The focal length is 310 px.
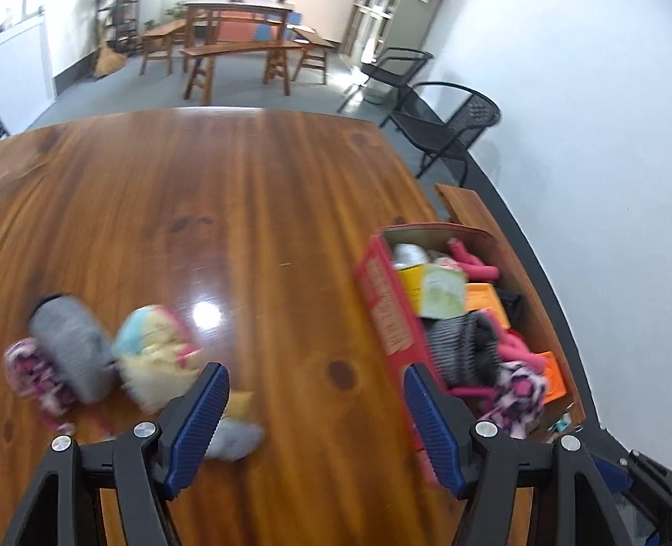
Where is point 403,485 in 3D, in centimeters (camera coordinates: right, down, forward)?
(5.8, 17.2, 20.7)

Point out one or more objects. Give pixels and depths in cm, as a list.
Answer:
- wooden table (236,194): 35.2 cm
- container (385,305): 27.6 cm
- grey roll (69,340): 14.9 cm

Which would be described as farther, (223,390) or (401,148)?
(401,148)

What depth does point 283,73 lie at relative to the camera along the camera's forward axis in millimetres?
2181

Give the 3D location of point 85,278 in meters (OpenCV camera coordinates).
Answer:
(-0.241, 0.002, 0.228)

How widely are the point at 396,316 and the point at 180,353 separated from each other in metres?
0.175

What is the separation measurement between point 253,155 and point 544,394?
439 millimetres

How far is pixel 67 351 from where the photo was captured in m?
0.145

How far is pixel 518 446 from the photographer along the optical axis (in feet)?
0.220

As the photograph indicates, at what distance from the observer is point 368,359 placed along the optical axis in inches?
10.66

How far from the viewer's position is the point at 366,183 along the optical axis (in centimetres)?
43.9

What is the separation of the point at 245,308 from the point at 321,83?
3.140m

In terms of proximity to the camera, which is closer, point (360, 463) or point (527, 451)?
point (527, 451)

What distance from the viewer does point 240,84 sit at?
228.2 cm

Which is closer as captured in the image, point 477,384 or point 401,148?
point 477,384

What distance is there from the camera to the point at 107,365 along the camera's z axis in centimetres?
15.5

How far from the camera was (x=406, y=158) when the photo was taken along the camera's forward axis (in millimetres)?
2116

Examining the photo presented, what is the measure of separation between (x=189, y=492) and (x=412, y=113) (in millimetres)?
3162
